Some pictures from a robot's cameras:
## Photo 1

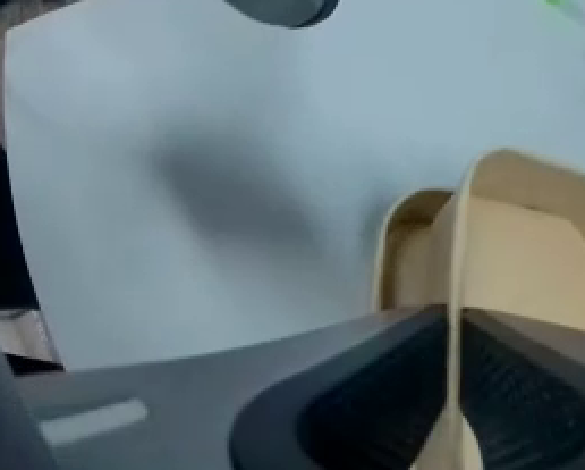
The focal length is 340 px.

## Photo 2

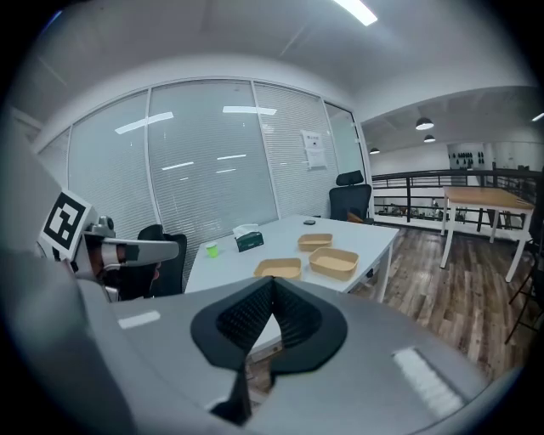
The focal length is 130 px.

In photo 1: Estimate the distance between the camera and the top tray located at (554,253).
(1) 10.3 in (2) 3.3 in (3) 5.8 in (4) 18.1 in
3
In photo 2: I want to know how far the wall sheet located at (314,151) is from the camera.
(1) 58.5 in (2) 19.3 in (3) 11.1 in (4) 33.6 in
1
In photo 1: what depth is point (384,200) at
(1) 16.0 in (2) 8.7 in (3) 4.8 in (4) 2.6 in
2
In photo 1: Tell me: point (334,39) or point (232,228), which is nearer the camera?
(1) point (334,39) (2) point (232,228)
2
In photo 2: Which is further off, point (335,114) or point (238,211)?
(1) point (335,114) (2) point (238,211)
1
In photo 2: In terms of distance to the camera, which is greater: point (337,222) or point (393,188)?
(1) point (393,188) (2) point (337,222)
1
